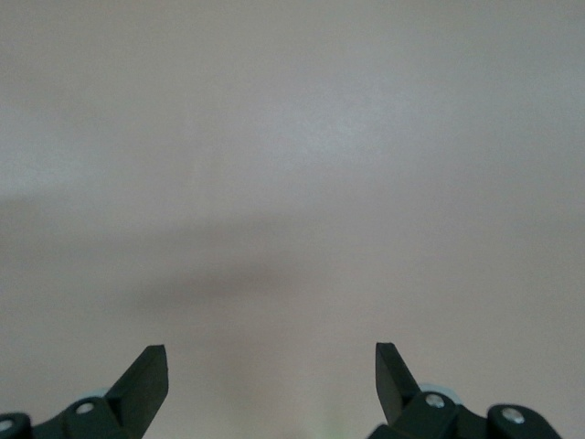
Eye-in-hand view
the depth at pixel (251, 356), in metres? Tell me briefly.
The camera sees pixel (251, 356) at a depth of 0.669 metres.
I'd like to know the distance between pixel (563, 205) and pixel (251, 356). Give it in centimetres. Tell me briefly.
Straight-line distance, pixel (563, 205) to pixel (251, 356): 63.4 centimetres.
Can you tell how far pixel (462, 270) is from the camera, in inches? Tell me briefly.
Looking through the camera, pixel (462, 270) is about 25.5 inches away.
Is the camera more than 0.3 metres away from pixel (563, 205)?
Yep
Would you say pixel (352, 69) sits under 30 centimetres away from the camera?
Nope
